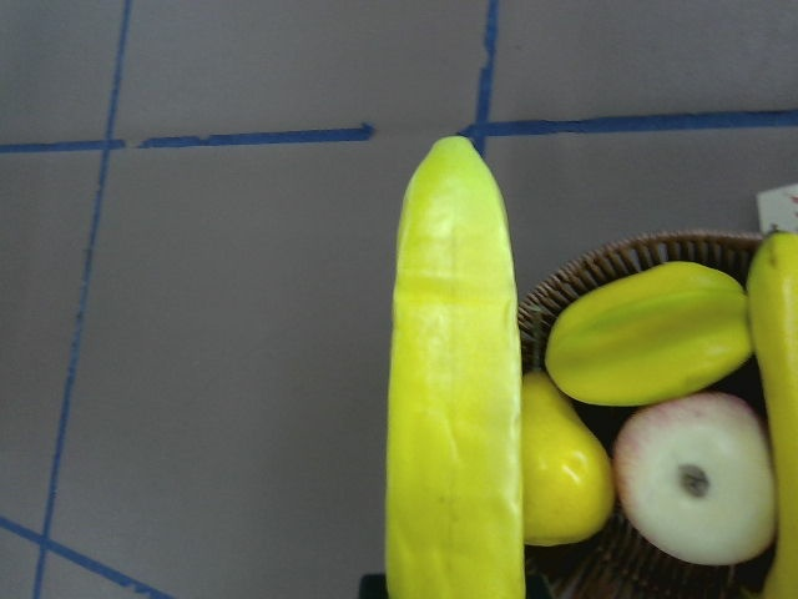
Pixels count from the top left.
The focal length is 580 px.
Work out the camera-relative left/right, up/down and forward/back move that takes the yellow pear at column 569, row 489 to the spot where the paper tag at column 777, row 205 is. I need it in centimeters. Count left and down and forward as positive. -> (-12.9, -14.3, +4.5)
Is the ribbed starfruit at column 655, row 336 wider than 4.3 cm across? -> Yes
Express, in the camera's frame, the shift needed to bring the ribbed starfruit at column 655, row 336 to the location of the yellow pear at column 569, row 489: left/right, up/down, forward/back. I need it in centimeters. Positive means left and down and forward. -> (+4.2, +7.3, -0.4)
